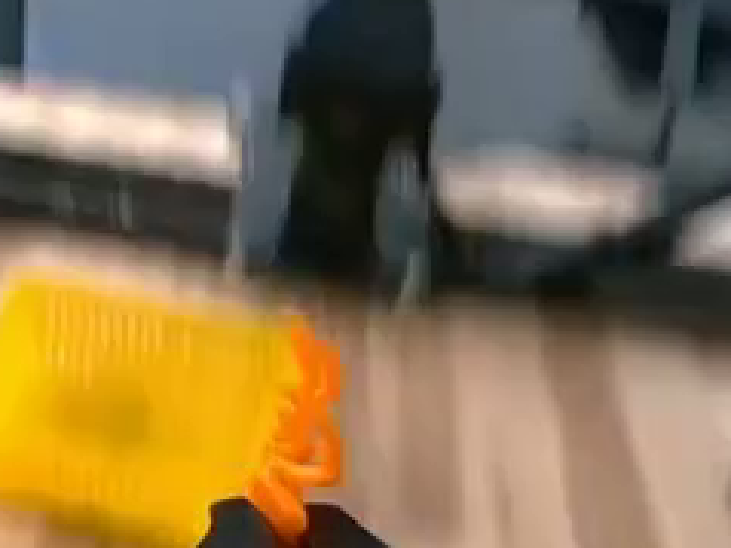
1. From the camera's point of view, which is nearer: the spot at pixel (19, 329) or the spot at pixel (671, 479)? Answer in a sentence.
The spot at pixel (19, 329) sits closer.
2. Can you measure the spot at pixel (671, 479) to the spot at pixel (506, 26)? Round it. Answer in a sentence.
It's about 118 cm.
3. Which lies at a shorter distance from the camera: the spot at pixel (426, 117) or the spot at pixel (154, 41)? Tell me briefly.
Going with the spot at pixel (426, 117).
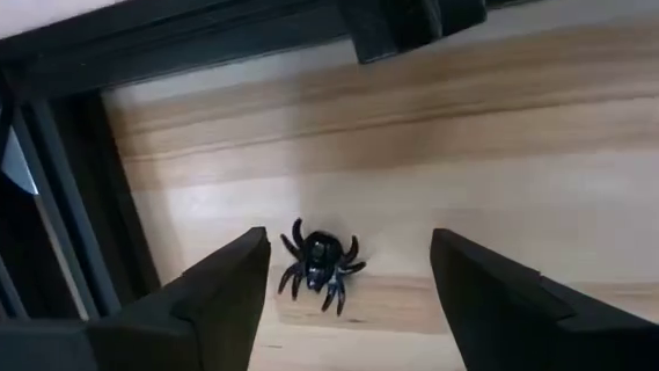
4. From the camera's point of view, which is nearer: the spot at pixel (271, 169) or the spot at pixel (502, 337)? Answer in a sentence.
The spot at pixel (502, 337) sits closer.
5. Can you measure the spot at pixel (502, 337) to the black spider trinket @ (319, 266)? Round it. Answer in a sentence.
It's about 6 cm.
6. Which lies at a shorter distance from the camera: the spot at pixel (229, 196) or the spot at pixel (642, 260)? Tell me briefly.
Going with the spot at pixel (642, 260).
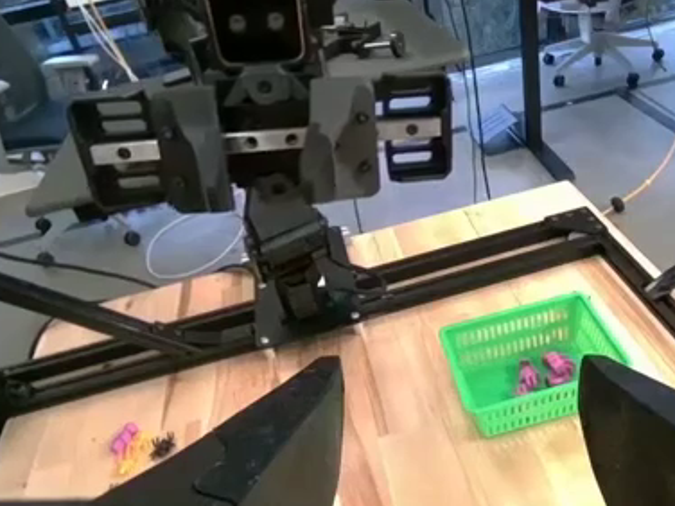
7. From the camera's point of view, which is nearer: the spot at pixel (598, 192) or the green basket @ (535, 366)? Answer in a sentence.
The green basket @ (535, 366) sits closer.
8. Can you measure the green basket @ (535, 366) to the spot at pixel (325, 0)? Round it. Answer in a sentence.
It's about 41 cm.
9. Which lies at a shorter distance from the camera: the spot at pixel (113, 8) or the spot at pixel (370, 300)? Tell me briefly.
Going with the spot at pixel (370, 300).
